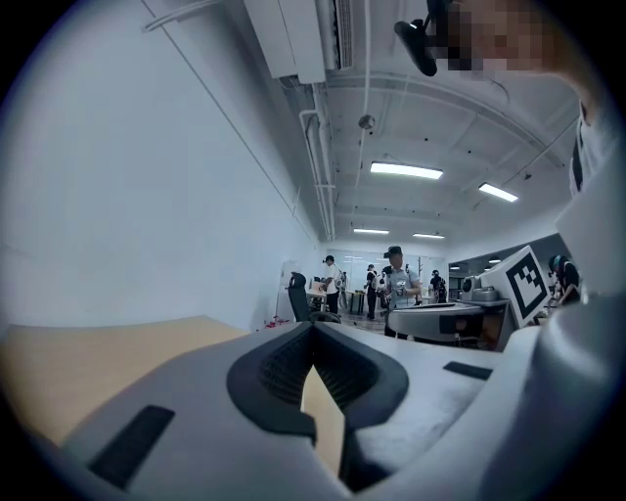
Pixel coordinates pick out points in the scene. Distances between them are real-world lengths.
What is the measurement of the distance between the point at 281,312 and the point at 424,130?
394.5 centimetres

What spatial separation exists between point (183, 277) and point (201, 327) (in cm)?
30.8

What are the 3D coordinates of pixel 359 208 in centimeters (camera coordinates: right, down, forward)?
(176.5, -157.8, 531.1)

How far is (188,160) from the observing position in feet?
2.10

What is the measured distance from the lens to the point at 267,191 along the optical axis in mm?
1632

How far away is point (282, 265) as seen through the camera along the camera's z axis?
2.25 metres

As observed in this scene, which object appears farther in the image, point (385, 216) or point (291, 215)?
point (385, 216)

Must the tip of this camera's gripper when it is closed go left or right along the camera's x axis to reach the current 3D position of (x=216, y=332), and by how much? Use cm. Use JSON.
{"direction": "left", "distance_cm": 51.3}

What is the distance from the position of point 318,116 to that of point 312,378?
2298 mm

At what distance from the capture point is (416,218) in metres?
4.90

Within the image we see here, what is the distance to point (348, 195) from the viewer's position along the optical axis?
459.8 centimetres

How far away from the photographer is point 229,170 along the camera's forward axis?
3.257 ft

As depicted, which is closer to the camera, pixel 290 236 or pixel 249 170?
pixel 249 170

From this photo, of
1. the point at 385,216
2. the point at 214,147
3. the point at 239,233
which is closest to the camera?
the point at 214,147

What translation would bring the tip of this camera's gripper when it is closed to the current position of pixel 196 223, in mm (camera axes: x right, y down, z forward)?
(-727, -224, 671)

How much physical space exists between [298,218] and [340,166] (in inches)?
70.42

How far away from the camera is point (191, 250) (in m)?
0.76

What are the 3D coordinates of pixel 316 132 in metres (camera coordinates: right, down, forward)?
(0.056, -1.556, 1.652)

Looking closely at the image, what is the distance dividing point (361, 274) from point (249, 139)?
501.2cm

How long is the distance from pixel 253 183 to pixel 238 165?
10.76 inches

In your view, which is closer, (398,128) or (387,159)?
(398,128)

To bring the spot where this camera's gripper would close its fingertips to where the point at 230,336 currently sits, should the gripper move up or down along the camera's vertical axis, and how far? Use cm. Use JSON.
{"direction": "down", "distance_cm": 38.4}

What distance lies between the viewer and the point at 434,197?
12.034 ft

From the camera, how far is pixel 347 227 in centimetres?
570.9

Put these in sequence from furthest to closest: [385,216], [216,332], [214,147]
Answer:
[385,216]
[214,147]
[216,332]

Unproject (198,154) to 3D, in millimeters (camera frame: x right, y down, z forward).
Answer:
(-705, -601, 691)

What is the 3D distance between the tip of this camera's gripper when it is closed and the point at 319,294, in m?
3.29
